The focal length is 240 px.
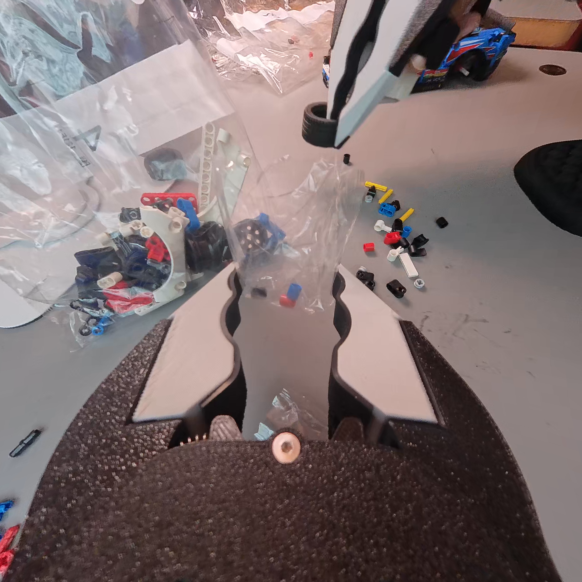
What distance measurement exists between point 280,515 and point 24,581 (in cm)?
4.1

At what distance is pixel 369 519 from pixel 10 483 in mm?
231

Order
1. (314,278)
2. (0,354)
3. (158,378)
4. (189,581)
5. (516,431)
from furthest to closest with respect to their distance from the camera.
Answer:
(0,354), (516,431), (314,278), (158,378), (189,581)

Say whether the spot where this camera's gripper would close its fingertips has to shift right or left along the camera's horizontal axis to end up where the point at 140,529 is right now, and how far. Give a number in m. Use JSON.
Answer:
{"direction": "left", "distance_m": 0.025}

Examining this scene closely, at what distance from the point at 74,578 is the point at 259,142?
1.201 feet

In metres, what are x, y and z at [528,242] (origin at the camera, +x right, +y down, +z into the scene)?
(0.217, -0.044, 0.223)

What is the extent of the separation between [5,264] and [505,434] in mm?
324

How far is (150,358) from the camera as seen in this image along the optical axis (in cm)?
7.6

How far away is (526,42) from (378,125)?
0.36 metres

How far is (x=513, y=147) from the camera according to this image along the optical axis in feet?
0.95

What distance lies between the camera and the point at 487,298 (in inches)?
7.81

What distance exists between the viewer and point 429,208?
249mm

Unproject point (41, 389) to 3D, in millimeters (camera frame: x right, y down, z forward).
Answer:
(-182, 72, 178)

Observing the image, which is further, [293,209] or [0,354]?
[0,354]

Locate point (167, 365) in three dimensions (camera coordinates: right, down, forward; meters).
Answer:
(-0.038, 0.023, 0.074)

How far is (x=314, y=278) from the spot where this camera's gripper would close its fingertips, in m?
0.03

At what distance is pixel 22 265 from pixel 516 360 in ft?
1.12

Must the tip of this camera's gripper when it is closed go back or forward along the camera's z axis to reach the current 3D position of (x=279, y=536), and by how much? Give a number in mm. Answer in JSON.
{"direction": "back", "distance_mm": 112}

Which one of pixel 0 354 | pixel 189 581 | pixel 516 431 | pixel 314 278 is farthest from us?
pixel 0 354

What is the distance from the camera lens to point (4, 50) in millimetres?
130

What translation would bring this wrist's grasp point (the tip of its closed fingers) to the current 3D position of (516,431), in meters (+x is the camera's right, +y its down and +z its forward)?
(0.142, 0.103, 0.001)

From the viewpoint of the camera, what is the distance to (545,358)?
0.17m

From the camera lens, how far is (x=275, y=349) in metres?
0.19

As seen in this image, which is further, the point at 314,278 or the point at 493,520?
the point at 314,278

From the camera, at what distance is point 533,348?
178 mm

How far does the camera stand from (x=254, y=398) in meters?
0.17

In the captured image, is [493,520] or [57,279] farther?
[57,279]
